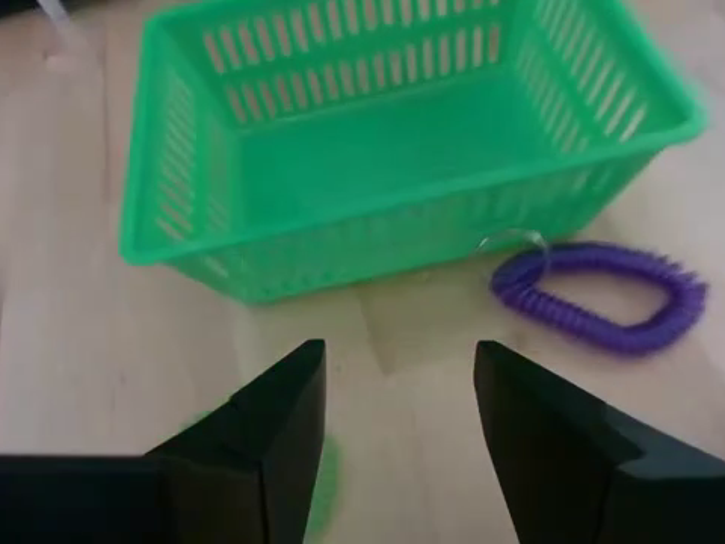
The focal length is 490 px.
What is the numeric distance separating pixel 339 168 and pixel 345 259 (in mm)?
64

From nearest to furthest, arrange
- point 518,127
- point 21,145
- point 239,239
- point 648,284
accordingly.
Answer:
1. point 239,239
2. point 648,284
3. point 518,127
4. point 21,145

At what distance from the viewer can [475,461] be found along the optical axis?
147 millimetres

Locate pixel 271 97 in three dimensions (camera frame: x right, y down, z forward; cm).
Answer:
(-4.1, -7.9, 22.0)

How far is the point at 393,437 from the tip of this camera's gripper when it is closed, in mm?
54

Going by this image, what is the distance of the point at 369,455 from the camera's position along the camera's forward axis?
0.152 meters

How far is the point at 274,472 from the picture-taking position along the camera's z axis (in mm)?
63

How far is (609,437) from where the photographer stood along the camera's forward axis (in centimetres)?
6.5

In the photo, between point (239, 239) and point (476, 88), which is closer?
point (239, 239)

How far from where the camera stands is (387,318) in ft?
0.573

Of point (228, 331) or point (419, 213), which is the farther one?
point (228, 331)

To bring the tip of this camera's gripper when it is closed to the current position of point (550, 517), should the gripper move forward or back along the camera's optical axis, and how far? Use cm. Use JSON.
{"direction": "back", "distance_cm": 3.6}

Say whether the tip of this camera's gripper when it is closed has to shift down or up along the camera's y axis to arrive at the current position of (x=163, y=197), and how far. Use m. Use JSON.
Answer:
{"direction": "up", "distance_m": 0.044}

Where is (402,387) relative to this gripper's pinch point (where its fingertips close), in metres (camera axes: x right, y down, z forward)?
(0.005, 0.018, 0.052)

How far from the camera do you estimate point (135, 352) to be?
0.181 metres

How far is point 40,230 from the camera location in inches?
8.66

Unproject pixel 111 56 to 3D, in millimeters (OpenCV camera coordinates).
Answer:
(-148, -126, 282)

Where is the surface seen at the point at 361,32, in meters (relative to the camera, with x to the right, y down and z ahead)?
(-0.001, -0.100, 0.205)

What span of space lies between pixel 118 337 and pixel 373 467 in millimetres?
110

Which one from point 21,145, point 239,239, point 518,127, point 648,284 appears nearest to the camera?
point 239,239

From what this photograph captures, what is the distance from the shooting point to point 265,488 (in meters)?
0.059

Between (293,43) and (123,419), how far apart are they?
0.161 meters

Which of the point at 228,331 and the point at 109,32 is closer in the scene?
the point at 228,331

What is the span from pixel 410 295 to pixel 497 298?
1.21 inches

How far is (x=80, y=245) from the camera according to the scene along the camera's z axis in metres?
0.212

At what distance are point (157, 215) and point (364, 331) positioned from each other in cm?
7.8

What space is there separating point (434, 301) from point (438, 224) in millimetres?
33
